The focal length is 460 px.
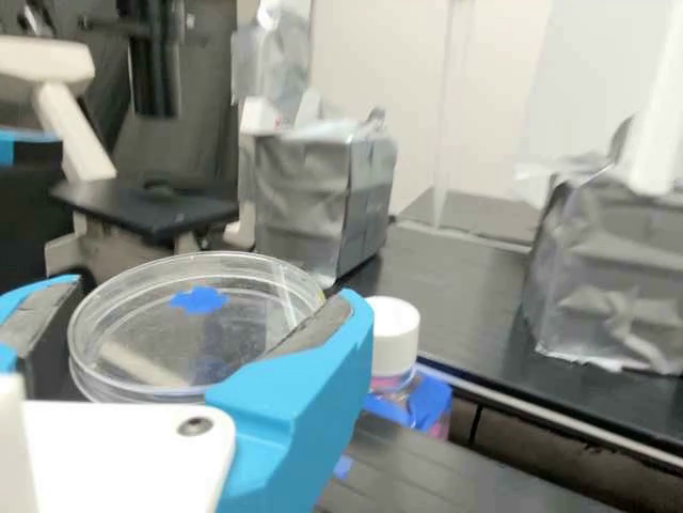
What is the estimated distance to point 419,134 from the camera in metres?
1.146

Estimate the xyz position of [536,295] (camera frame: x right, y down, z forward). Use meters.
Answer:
(0.134, 0.028, 0.329)

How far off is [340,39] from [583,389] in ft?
3.597

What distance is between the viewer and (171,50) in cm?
45.0

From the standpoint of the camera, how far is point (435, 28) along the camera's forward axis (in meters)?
1.076

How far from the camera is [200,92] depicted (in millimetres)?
1135

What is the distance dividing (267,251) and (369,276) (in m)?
0.093

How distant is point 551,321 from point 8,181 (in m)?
0.477

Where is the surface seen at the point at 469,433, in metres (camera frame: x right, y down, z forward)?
(0.074, 0.107, 0.281)

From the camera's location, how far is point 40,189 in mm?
467

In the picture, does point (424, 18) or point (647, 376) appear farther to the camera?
point (424, 18)

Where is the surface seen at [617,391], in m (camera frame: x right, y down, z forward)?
(0.161, 0.081, 0.280)

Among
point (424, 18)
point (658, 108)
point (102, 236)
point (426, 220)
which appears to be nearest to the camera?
point (658, 108)

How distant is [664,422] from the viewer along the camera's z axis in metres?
0.257

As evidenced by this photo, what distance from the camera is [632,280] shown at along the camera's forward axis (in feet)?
0.943

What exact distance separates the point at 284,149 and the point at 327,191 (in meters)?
0.049

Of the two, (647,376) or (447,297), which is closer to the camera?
(647,376)

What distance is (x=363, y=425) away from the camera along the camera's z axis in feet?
0.721

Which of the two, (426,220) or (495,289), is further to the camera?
(426,220)

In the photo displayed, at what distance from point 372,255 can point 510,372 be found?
0.200 meters

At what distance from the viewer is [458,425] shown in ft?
0.929

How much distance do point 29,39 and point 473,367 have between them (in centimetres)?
63.2

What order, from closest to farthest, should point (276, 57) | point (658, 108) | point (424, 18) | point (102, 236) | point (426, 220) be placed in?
1. point (658, 108)
2. point (276, 57)
3. point (102, 236)
4. point (426, 220)
5. point (424, 18)
